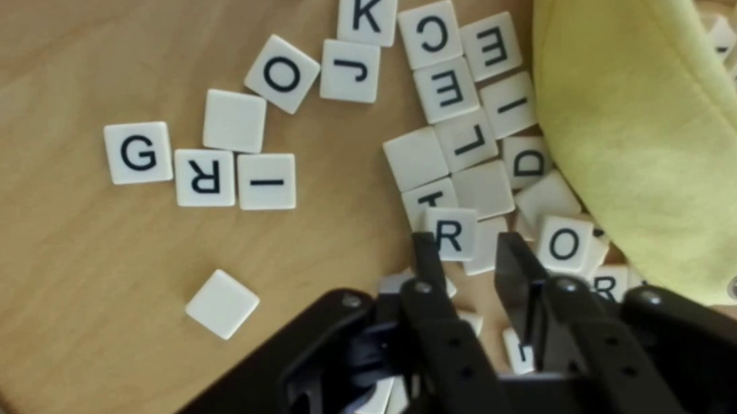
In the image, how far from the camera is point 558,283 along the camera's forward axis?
0.412ft

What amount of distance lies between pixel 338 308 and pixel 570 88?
0.10 m

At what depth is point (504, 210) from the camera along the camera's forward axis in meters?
0.18

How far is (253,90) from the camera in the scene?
0.16 m

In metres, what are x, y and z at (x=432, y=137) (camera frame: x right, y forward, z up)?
(0.022, 0.173, 0.024)

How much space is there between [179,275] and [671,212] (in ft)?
0.55

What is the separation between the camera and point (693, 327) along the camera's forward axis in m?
0.11

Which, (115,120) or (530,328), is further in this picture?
(115,120)

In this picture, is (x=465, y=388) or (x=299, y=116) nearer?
(x=465, y=388)

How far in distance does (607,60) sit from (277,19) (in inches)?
4.04

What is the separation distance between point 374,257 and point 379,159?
0.120 feet

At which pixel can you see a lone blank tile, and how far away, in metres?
(223,303), 0.178 metres

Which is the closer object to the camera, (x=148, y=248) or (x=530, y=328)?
(x=530, y=328)

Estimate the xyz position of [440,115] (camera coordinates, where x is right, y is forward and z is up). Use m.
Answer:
(0.025, 0.169, 0.031)

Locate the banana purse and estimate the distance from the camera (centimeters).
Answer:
(620, 126), 14.7 centimeters

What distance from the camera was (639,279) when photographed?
191mm

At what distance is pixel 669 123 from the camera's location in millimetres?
139

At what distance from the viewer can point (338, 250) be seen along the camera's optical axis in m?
0.18

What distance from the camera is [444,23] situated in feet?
0.54
